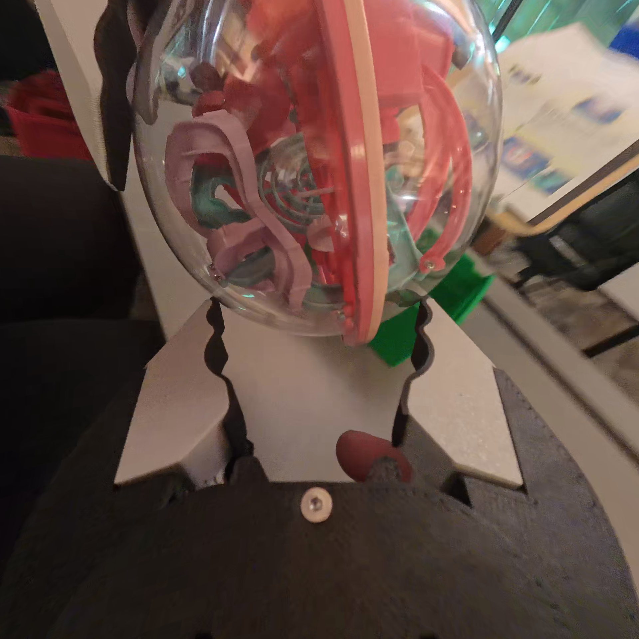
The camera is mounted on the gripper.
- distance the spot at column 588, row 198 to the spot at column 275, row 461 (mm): 541
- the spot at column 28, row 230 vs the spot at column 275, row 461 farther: spot at column 28, row 230
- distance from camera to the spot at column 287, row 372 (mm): 294
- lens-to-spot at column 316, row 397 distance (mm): 288
